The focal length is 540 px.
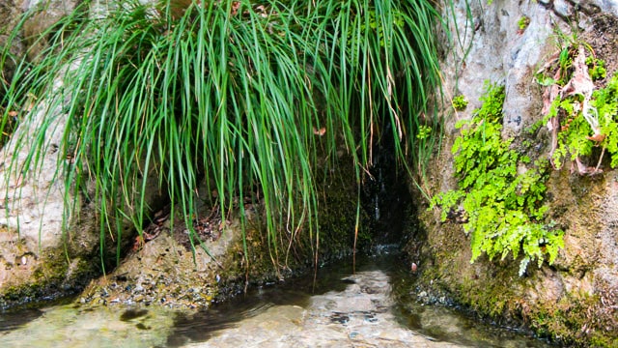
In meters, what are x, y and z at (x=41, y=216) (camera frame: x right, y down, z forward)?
(-1.40, 0.22, 2.83)

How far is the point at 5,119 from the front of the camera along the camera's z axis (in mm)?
2578

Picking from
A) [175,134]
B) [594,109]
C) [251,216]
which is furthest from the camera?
[251,216]

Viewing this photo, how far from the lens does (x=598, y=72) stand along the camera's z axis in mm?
2141

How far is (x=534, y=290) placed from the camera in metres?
2.13

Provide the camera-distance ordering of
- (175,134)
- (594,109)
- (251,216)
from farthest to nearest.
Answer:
(251,216)
(175,134)
(594,109)

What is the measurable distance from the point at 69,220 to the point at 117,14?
1.10m

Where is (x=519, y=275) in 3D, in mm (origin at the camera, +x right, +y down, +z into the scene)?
(839, 403, 2166)

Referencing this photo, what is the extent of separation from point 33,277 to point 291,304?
1335 mm

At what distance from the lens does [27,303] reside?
2.71 metres

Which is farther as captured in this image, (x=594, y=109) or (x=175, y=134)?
(x=175, y=134)

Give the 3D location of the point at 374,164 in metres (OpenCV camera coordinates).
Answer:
(0.40, -0.06, 3.30)

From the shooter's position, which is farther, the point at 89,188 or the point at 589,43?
the point at 89,188

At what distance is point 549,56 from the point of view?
7.52 ft

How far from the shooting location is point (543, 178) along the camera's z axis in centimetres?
221

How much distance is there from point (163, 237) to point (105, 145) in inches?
22.9

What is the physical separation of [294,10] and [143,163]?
3.69 ft

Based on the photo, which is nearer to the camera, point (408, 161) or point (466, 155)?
point (466, 155)

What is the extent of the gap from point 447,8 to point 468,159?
33.6 inches

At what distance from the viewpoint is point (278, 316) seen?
94.5 inches

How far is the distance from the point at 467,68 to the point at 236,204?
1.39 meters

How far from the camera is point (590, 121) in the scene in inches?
77.3

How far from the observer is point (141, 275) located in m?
2.71
